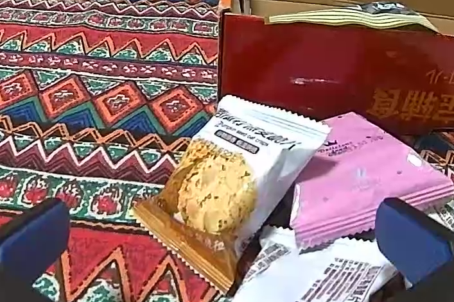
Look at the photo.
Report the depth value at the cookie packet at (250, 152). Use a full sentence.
From the lens, the cookie packet at (250, 152) is about 19 cm away.

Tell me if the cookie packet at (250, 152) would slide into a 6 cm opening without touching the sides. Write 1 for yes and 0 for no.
1

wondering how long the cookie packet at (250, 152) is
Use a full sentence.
The physical length of the cookie packet at (250, 152) comes to roughly 8 cm.

